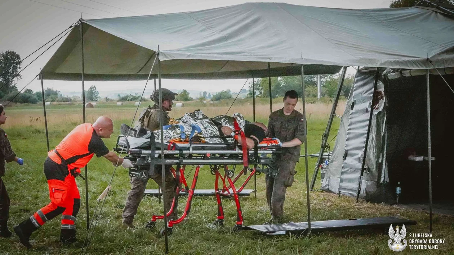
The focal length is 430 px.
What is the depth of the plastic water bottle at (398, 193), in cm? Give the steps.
Opposite edges: (399, 182), (397, 203)
Actual size ≈ 35.6 cm
Apparent size = sqrt((399 - 397)^2 + (203 - 182)^2) = 21 px
Depth = focal length * actual size / apparent size = 430 * 35.6 / 21 = 729.0 cm
